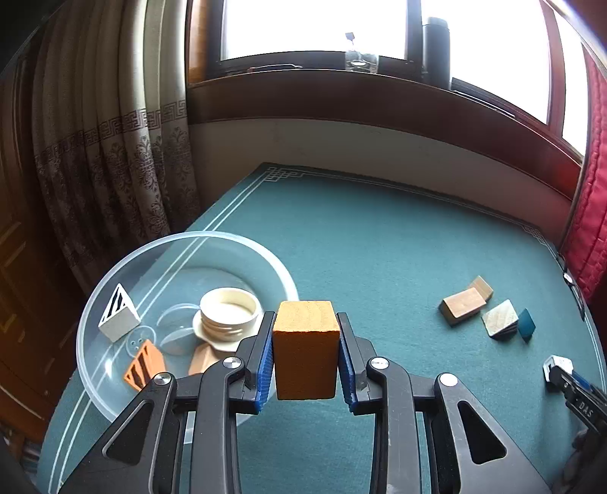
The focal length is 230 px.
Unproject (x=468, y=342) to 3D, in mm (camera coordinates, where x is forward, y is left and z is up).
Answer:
(187, -172, -90)

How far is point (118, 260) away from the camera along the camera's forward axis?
682mm

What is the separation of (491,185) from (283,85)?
1.694 ft

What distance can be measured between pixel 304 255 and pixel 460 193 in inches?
16.41

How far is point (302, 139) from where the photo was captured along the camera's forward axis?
47.2cm

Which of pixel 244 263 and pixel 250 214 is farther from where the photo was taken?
pixel 250 214

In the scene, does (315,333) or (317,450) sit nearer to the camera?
(315,333)

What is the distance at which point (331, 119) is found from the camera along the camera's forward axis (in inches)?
16.65

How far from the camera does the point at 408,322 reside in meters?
0.212

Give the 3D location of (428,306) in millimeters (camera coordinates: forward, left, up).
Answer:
(227, -136, -54)

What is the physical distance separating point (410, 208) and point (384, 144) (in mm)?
156

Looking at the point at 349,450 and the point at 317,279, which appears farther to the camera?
the point at 317,279

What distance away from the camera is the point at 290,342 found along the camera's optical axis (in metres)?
0.093

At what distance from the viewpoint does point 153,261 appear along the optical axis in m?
0.247

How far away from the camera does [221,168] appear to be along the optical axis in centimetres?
56.5

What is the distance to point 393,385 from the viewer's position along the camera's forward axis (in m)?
0.063

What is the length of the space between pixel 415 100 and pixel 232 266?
0.450 metres

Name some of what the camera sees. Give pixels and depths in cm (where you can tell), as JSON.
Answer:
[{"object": "white striped wedge", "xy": [119, 317], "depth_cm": 16.8}, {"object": "clear plastic bowl", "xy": [182, 237]}, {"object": "tan block", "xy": [204, 359], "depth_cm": 15.7}, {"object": "orange striped wedge", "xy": [144, 366], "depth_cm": 13.4}, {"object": "orange block", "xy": [305, 353], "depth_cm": 9.4}, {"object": "cream cup", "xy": [229, 312], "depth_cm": 18.8}]
